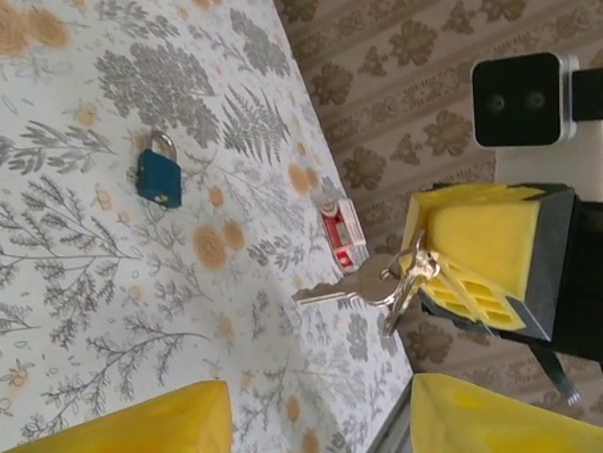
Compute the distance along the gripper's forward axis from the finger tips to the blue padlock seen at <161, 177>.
approximately 29.9 cm
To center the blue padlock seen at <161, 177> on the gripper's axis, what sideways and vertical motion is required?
left 11.9 cm, down 7.6 cm
